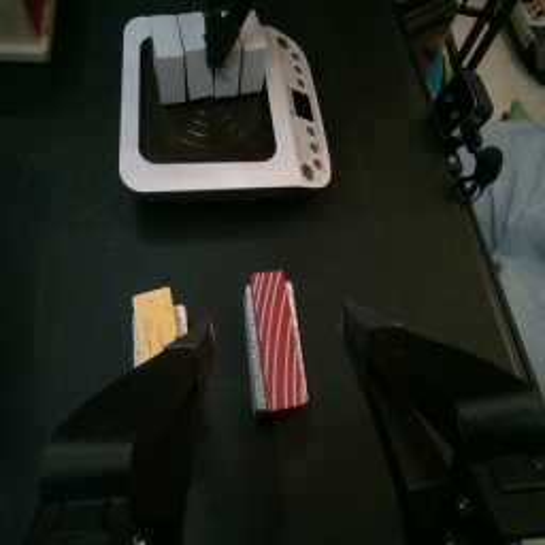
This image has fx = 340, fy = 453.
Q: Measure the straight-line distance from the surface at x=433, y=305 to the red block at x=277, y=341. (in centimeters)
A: 15.4 centimeters
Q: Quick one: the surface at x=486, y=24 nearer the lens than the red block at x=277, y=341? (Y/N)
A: N
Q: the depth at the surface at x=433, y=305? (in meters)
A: 0.293 meters
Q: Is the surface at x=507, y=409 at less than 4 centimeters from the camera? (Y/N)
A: N
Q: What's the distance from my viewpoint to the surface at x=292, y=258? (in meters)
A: 0.283 meters
